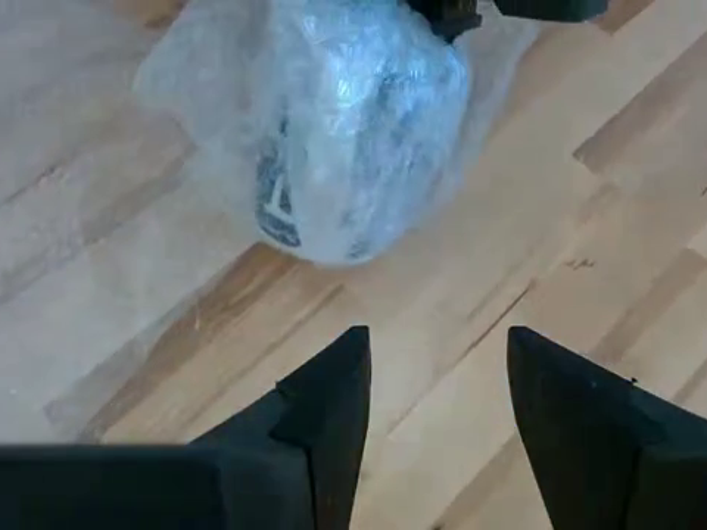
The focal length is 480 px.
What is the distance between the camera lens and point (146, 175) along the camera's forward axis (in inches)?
12.72

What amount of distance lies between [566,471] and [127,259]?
11.10 inches

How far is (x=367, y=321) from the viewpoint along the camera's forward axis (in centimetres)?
26.3

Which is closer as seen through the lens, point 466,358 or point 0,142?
point 466,358

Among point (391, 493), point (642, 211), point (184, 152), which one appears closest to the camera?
point (391, 493)

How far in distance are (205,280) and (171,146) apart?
10.6 centimetres

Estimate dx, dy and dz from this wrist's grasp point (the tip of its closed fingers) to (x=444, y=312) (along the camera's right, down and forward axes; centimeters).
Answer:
(2.9, 0.6, 15.1)

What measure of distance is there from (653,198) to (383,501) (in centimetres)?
23.3

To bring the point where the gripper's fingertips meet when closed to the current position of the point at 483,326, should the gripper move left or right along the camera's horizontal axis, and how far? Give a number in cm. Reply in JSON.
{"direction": "right", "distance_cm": 5.0}

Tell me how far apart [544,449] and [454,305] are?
0.591ft

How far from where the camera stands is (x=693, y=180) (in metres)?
0.28

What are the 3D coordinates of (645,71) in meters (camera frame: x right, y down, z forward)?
(0.205, -0.136, 0.314)

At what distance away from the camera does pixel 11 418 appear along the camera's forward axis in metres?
0.26

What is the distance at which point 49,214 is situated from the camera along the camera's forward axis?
0.32 metres

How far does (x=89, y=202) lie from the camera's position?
1.046 ft

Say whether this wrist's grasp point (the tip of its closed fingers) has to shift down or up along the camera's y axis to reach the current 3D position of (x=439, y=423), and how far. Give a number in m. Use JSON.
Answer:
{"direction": "down", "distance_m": 0.059}

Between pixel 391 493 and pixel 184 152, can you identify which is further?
pixel 184 152

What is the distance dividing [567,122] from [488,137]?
0.06 m

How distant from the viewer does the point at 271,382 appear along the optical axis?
0.26 metres

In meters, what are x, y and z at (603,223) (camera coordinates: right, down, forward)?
(0.149, -0.025, 0.270)

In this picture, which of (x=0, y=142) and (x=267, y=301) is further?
(x=0, y=142)

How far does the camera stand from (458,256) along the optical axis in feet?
0.89

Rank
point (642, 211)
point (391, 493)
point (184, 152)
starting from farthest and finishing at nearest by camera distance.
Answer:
point (184, 152) > point (642, 211) > point (391, 493)

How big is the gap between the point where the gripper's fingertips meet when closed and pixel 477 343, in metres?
0.15

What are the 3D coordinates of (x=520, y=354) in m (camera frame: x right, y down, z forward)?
(0.033, 0.018, 0.092)

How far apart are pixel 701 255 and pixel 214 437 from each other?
0.959 feet

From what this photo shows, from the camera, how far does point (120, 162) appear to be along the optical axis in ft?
1.08
